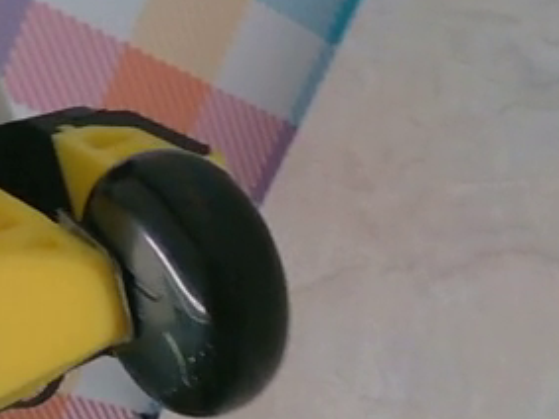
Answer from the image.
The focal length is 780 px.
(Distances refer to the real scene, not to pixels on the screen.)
The direct distance between the point at x=338, y=70 and the point at x=127, y=234 works out to 59.7 cm.
From where the picture was taken, the point at x=445, y=273 is about 48.7 cm away.
The distance from the point at x=445, y=273 to the point at x=482, y=56 is 15.4 cm.
The Euclidean distance from the point at x=208, y=89 to the point at x=26, y=336 measures 63.5 cm.
Of the point at x=26, y=336 and the point at x=208, y=89, the more remote from the camera is the point at x=208, y=89.
From the lens, the point at x=127, y=234 is about 12.9 cm away.
